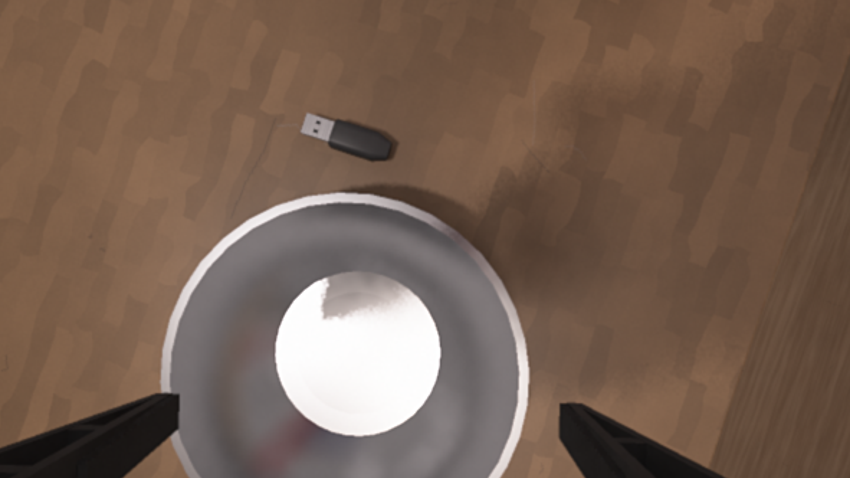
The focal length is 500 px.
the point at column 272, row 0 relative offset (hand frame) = left by 0.05 metres, up by 0.14 metres, forward by 0.09 metres
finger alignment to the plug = left by 0.02 metres, up by 0.08 metres
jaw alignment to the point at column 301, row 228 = left by 0.03 metres, up by 0.04 metres
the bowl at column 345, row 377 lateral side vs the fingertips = left
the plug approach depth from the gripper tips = 0.08 metres
